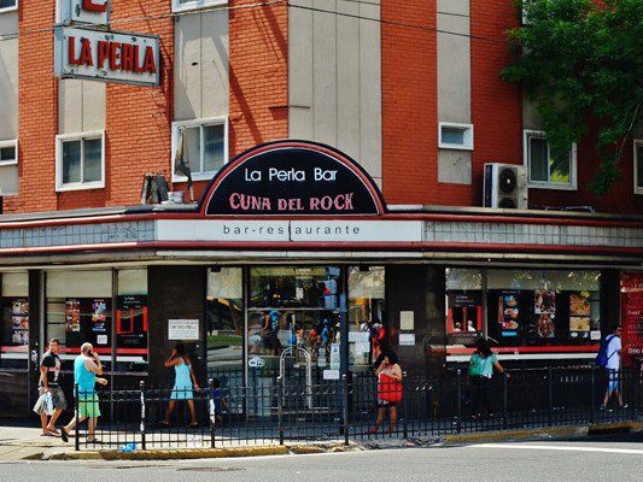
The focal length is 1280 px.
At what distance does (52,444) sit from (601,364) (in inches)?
461

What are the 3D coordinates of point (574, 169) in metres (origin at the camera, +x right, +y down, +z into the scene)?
(5.46, -1.55, 27.68)

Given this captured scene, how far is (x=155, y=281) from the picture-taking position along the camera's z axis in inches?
996

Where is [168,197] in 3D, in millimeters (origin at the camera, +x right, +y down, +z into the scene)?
(-2995, -861, 24895)

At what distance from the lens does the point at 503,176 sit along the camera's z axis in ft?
85.0

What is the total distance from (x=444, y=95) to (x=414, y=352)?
523cm

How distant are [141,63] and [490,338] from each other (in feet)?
30.0

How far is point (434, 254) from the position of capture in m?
24.5

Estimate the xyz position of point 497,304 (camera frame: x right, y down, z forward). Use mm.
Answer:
(3712, 1335, 27036)

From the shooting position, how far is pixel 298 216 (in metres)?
24.0

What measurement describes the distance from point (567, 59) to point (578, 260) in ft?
13.6

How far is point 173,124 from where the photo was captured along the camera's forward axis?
25864mm

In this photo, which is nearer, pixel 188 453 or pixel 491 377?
pixel 188 453

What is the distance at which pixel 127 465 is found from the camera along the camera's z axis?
19534mm

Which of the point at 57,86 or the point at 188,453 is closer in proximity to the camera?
the point at 188,453

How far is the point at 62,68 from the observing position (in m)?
23.6

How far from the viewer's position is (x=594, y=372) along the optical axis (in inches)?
992

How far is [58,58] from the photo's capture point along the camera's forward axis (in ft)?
77.7

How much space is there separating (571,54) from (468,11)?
90.0 inches

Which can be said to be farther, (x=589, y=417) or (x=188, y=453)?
(x=589, y=417)

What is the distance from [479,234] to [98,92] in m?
8.59
